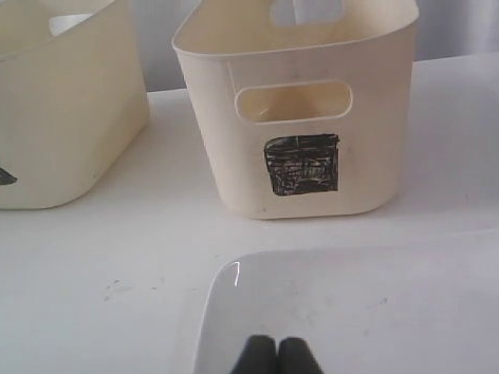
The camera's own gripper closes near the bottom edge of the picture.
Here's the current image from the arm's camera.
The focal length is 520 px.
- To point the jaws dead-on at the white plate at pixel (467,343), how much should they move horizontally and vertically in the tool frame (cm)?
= right 12.0; down 10.4
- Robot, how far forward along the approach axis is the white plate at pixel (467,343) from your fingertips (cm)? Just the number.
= 17.2
